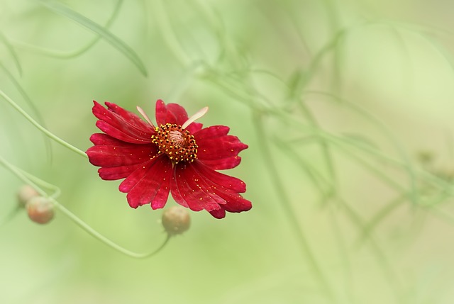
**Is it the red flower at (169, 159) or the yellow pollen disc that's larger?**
The red flower.

